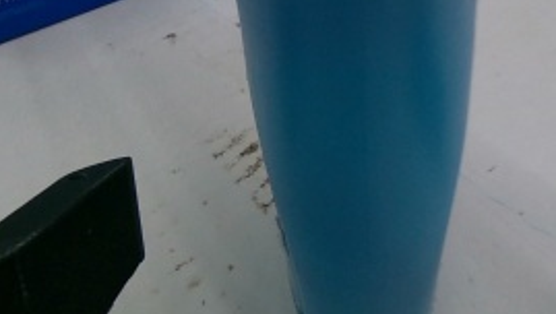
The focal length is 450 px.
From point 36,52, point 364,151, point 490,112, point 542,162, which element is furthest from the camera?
point 36,52

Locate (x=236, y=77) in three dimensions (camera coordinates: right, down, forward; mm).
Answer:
(-24, -47, 269)

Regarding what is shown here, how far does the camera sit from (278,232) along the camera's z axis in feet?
0.615

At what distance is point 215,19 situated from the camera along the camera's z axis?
323mm

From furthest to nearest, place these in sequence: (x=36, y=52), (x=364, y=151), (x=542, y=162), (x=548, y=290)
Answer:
1. (x=36, y=52)
2. (x=542, y=162)
3. (x=548, y=290)
4. (x=364, y=151)

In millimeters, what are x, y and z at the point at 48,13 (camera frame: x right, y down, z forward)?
(-170, -107, 345)

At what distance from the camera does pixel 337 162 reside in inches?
3.52

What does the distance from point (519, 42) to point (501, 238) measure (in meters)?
0.144

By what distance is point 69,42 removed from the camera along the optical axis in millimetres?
330

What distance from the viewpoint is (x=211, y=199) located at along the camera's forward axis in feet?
0.675

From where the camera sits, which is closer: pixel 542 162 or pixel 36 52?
pixel 542 162

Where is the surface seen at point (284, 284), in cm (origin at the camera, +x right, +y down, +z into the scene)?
(0.3, 4.8, 17.1)

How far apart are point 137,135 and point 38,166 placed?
0.167 feet

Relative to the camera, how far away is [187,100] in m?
0.261

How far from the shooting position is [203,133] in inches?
9.40

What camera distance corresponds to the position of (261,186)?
0.206 meters

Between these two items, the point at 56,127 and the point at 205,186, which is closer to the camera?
the point at 205,186

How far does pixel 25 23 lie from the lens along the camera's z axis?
341mm

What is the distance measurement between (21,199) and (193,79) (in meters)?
0.110

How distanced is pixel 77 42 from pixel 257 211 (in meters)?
0.214

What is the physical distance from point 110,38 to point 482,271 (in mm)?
283

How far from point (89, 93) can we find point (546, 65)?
0.872 ft
